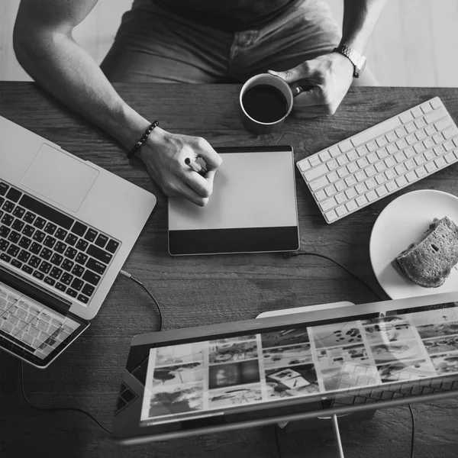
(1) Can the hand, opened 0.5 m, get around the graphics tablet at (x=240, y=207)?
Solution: Yes.
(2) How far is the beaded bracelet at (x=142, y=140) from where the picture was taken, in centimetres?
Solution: About 108.2 cm.
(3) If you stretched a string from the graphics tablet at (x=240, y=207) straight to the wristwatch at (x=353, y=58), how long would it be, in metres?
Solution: About 0.335 m.
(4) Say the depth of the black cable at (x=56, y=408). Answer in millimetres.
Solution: About 1014 mm.
